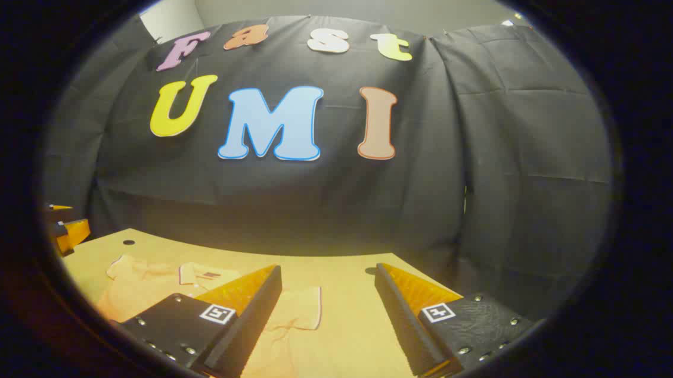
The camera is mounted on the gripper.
Prompt: Camera distance of the surface at (225, 72) in centimeters?
Response: 55.3 centimetres

Prompt: If you measured from the camera, would the sleeve at pixel (304, 306) or the surface at (458, 94) be closer?
Response: The sleeve at pixel (304, 306)

Prompt: What depth does the camera see the surface at (315, 97) at in centimeters?
Response: 61.0 centimetres

Prompt: which is nearer, the surface at (292, 305) or the surface at (433, 178)
Response: The surface at (292, 305)

